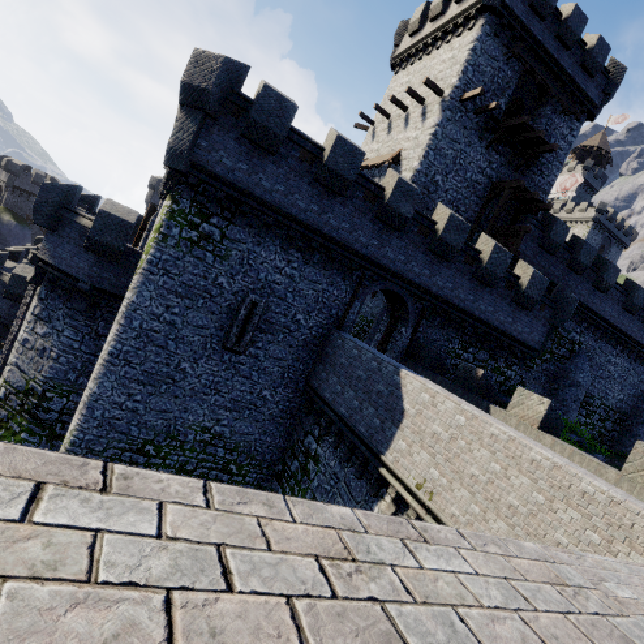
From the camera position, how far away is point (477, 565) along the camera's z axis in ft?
6.69

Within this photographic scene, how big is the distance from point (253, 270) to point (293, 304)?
7.15 ft

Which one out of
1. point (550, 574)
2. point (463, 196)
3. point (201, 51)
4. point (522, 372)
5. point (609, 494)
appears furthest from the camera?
point (522, 372)

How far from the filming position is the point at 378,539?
188 centimetres

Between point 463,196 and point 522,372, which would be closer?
point 463,196

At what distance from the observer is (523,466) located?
8272 mm

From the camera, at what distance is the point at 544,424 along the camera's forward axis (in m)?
12.9

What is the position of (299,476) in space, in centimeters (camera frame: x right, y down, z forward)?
(-90, 627, 1672)

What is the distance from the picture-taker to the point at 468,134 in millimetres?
23919

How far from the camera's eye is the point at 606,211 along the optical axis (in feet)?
218

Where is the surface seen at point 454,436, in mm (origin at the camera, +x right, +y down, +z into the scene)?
(3277, 2828, 10081)

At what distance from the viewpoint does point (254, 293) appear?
16622 millimetres

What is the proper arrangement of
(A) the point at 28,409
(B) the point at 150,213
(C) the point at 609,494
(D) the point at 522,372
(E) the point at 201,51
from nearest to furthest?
(C) the point at 609,494 < (E) the point at 201,51 < (A) the point at 28,409 < (B) the point at 150,213 < (D) the point at 522,372

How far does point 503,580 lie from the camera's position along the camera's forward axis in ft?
6.54

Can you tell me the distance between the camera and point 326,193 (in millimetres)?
16428

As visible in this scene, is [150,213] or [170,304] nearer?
[170,304]

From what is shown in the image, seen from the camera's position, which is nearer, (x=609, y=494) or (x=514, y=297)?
(x=609, y=494)

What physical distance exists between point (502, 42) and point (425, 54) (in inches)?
213

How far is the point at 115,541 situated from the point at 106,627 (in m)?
0.29

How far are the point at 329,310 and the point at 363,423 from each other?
600cm

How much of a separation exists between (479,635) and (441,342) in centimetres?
1989

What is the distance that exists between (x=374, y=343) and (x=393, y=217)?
22.6 feet

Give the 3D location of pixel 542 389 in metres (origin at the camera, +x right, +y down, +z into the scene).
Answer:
(15.41, 4.70, 28.27)
